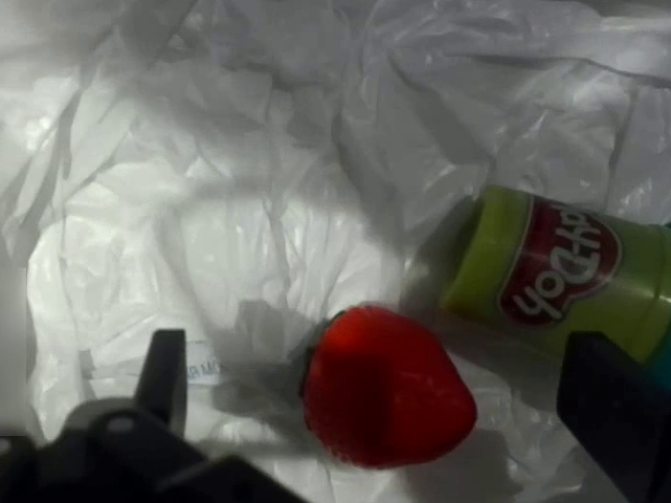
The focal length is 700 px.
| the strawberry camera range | 18.3 cm. |
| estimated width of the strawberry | 4.4 cm. |
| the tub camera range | 17.1 cm. |
